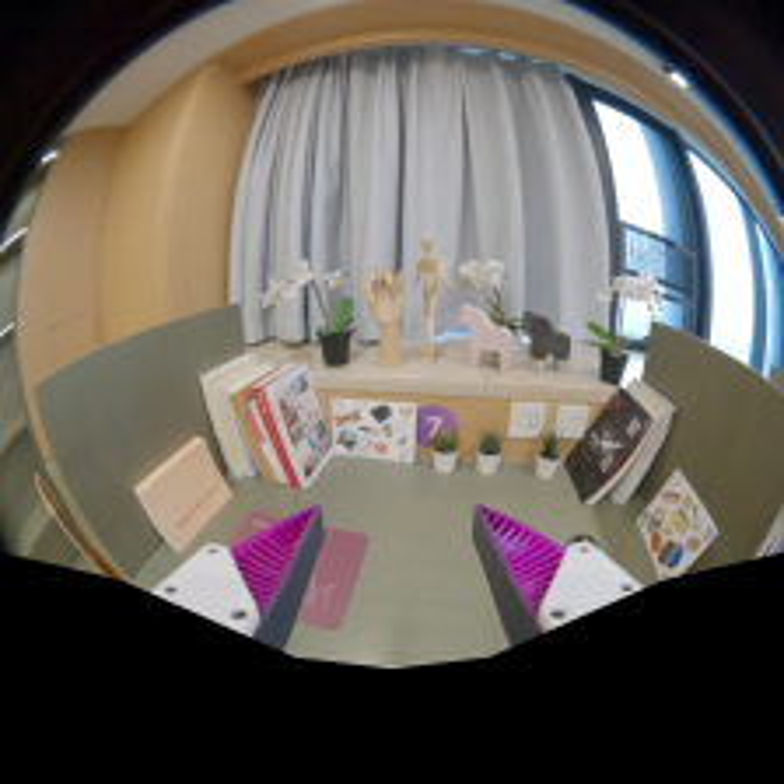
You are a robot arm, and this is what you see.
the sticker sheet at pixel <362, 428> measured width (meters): 0.145
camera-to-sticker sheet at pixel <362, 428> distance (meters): 0.758
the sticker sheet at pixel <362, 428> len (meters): 0.206
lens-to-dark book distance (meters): 0.553
